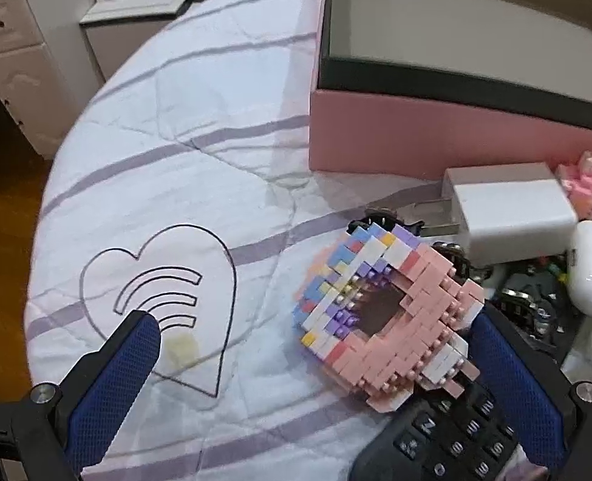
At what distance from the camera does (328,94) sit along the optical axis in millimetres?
126

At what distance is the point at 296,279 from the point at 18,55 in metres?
0.982

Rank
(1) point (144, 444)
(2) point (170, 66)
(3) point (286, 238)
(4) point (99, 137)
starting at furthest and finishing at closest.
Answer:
(2) point (170, 66) > (4) point (99, 137) > (3) point (286, 238) > (1) point (144, 444)

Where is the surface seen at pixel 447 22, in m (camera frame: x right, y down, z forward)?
(0.109, -0.156, 0.220)

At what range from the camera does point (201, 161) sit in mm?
162

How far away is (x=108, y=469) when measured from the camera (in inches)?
4.14

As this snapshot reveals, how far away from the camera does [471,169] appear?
5.56 inches

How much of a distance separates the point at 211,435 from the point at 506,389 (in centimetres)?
9.2

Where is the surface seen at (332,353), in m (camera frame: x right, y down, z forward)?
(0.011, 0.035, 0.111)

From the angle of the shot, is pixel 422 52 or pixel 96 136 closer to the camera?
pixel 96 136

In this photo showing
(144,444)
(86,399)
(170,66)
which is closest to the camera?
(86,399)

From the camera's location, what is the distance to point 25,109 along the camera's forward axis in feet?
2.738

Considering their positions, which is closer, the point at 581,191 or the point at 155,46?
the point at 581,191

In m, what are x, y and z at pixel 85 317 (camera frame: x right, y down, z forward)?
(-0.083, 0.032, 0.129)

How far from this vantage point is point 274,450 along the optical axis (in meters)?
0.110

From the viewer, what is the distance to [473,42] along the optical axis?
0.209m

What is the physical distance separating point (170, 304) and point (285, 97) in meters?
0.117

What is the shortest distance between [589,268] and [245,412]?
137mm

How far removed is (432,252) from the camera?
0.110m

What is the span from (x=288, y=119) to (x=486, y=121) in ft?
0.308

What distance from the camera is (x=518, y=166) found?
5.40 inches

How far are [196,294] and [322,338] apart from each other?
50 mm

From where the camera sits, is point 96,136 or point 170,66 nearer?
point 96,136
